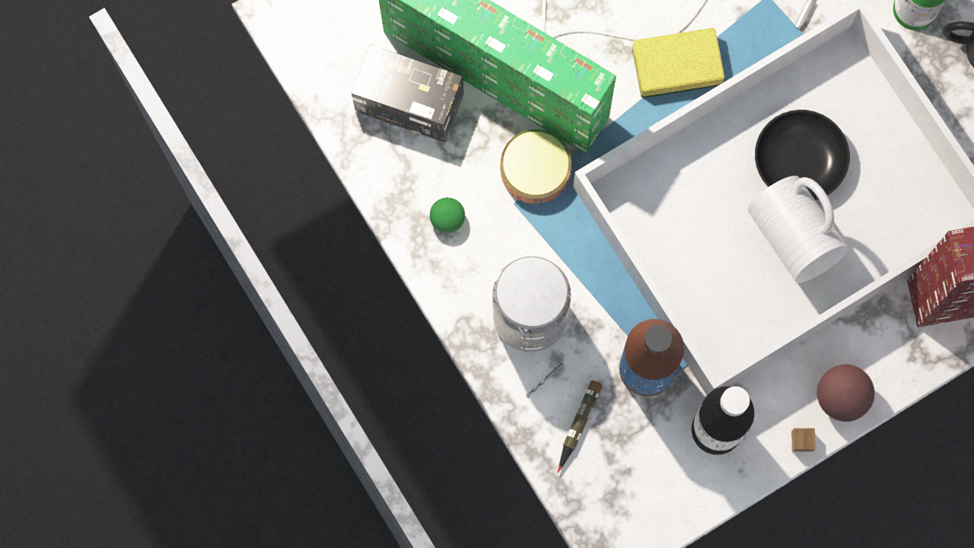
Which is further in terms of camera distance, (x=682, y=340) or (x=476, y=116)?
(x=476, y=116)

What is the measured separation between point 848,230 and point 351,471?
1.004 m

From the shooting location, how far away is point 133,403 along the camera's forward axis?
11.840 feet

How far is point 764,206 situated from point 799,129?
0.146 metres

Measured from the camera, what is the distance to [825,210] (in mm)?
2767

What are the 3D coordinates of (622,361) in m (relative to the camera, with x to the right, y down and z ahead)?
(0.156, 0.100, 2.776)

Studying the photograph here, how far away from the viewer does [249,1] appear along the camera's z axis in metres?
2.953

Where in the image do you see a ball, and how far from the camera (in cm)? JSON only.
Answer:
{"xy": [447, 215], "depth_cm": 285.4}

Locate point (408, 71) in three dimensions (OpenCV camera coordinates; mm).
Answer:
(-93, -238, 2851)

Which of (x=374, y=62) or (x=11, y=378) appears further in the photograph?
(x=11, y=378)

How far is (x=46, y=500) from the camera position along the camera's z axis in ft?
11.746

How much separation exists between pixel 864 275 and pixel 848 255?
0.030m

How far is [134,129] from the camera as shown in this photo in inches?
145.40

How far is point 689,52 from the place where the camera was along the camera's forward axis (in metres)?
2.901

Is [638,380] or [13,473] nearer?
[638,380]

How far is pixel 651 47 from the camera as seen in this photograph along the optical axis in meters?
2.903

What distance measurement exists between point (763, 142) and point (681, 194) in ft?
0.380

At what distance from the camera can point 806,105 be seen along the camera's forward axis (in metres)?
2.918
